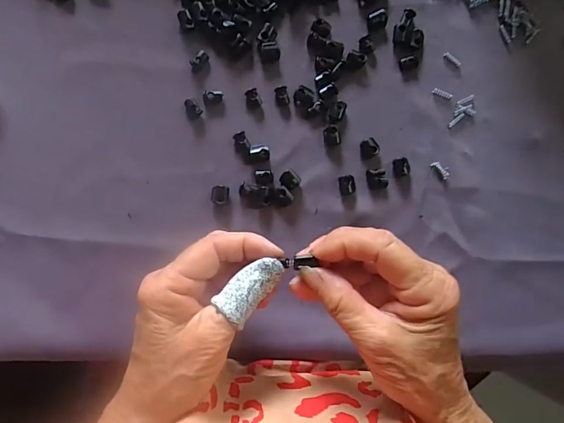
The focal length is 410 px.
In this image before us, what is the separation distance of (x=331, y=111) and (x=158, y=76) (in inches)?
5.21

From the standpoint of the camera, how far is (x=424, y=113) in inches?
13.02

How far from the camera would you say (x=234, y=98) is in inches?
12.21

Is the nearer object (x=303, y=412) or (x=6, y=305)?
(x=303, y=412)

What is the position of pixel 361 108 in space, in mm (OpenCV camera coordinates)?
(63, -81, 321)

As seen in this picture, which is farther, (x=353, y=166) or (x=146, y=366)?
(x=353, y=166)

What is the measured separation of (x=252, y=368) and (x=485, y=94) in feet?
0.94

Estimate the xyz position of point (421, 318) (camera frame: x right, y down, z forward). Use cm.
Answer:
(7.4, 5.7, 21.7)

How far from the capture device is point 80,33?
0.968 feet

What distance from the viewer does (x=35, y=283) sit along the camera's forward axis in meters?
0.29

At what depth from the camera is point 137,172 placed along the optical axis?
30.3 cm

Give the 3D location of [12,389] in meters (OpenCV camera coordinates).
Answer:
(-0.424, 0.280, 0.644)

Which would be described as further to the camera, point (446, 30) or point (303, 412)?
point (446, 30)

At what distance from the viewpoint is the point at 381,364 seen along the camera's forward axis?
22.0 centimetres

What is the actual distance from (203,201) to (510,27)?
0.29 meters

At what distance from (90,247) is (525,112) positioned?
36.3 cm

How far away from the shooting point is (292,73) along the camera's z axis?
1.038 feet

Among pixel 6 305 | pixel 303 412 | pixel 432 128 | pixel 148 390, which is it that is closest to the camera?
pixel 148 390

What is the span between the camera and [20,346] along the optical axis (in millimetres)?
284

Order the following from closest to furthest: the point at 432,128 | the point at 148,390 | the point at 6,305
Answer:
the point at 148,390, the point at 6,305, the point at 432,128

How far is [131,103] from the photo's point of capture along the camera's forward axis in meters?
0.30

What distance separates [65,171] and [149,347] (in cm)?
15.1

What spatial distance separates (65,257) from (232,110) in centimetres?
16.3
